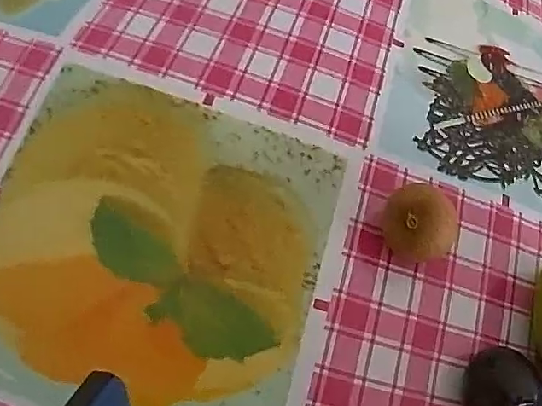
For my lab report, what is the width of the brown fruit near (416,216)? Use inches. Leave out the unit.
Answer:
1.0
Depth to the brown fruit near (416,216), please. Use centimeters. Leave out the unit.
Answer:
16.3
